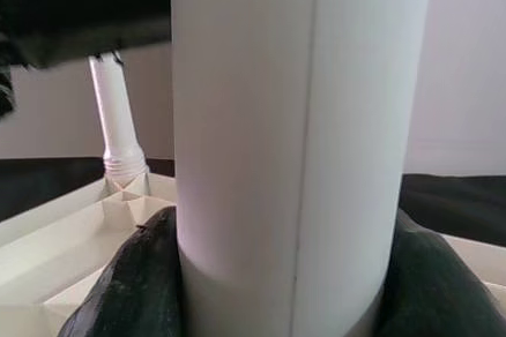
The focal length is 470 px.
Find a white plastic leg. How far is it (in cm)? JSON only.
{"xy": [299, 9], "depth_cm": 5.5}
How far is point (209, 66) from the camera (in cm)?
6.1
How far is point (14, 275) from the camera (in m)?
0.418
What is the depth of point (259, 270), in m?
0.064
